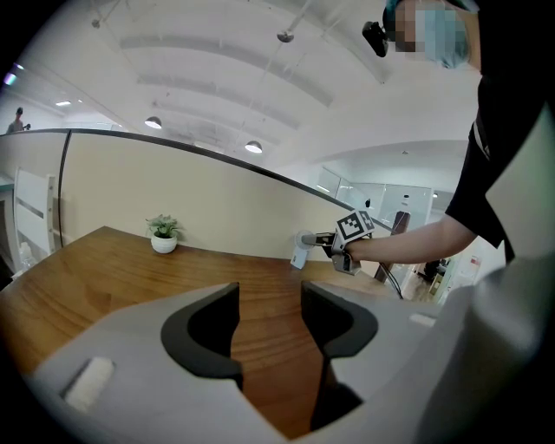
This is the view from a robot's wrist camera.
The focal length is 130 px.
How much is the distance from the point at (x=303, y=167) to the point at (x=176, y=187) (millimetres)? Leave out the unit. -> 3856
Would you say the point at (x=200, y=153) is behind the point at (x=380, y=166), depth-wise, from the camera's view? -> No
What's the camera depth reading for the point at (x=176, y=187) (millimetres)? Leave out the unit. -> 289
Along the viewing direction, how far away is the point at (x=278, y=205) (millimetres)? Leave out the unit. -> 411
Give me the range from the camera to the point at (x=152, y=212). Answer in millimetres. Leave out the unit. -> 274
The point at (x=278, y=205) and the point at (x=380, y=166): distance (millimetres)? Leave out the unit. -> 4160
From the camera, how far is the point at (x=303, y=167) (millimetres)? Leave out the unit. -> 3686
